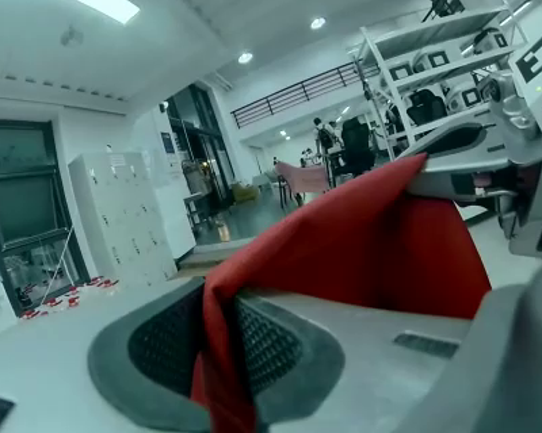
Let me know the depth of pixel (130, 249).
A. 3.20 m
B. 2.00 m
Answer: B.
Please verify whether the lens is less than 0.6 m from pixel (34, 138).
A. No
B. Yes
Answer: A.
Estimate depth: pixel (308, 95).
A. 4.97 m
B. 1.86 m
C. 1.14 m
D. 3.04 m
Answer: A.
What depth would a depth sensor at the camera report for pixel (138, 168)?
A. 2.24 m
B. 3.98 m
Answer: A.
Tell me the distance from the camera to pixel (243, 18).
A. 1.79 m
B. 18.23 m
C. 8.41 m
D. 3.88 m
Answer: A.
How long would a straight line from pixel (125, 272) to pixel (123, 165) be?
A. 0.66 m
B. 0.93 m
C. 1.31 m
Answer: C.
